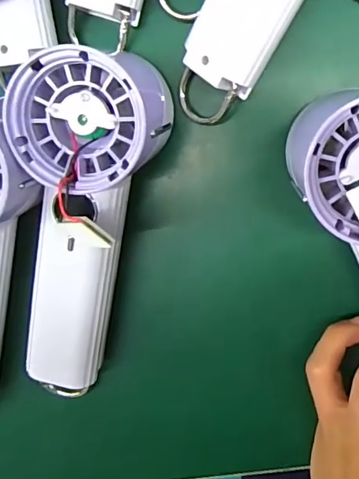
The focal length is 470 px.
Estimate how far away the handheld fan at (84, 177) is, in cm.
22.4
